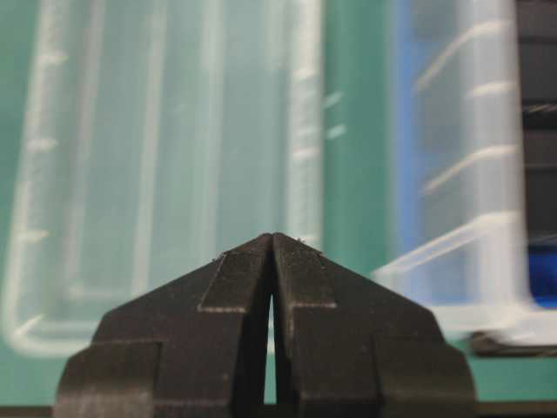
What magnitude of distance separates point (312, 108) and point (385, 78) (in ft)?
0.195

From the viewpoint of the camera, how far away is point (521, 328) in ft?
0.784

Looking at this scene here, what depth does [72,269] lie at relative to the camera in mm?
369

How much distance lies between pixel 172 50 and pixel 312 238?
0.553 feet

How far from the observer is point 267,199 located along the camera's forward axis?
38.8 centimetres

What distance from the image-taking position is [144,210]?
0.380m

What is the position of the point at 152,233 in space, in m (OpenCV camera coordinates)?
(-0.082, 0.011, 0.377)

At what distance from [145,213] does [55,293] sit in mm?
77

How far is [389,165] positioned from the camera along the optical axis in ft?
1.313

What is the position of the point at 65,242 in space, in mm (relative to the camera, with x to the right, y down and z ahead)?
(-138, 17, 372)

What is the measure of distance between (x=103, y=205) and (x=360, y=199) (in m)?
0.177

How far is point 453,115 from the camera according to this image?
31.8 centimetres

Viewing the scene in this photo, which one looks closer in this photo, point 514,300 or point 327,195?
point 514,300

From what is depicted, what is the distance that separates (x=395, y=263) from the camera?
385 mm

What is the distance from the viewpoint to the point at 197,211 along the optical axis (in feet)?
1.255

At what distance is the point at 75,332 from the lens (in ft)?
1.185

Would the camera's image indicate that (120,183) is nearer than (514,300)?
No

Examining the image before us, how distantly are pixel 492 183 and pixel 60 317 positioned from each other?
271 mm

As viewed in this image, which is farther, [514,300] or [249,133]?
[249,133]

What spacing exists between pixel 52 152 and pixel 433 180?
252mm

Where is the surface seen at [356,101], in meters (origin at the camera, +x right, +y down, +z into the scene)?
(0.060, -0.085, 0.415)
